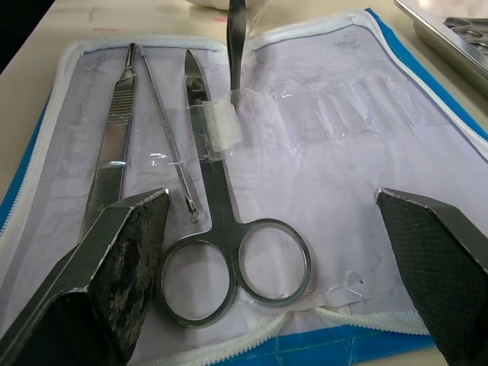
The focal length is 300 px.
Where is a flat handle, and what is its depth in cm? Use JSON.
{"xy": [110, 152], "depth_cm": 11.4}
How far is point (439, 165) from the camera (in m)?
0.11
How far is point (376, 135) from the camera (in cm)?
12.2
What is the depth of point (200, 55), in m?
0.16
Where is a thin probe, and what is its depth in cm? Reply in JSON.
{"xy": [167, 129], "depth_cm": 12.4}
